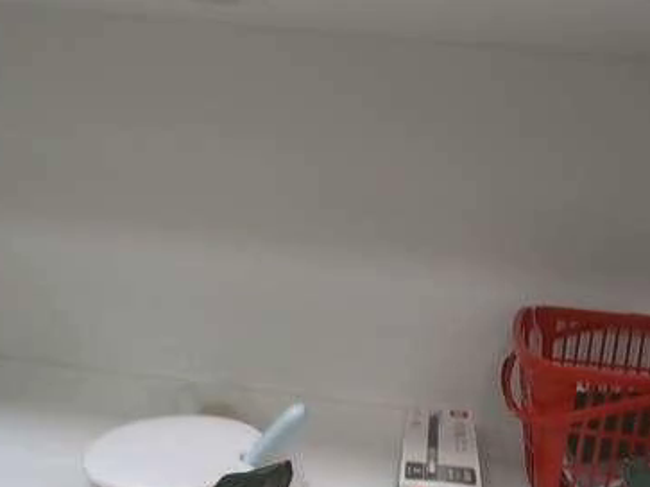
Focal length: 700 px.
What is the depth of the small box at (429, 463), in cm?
50.8
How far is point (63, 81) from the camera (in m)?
0.609
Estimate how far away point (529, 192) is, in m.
0.594
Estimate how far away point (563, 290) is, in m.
0.612
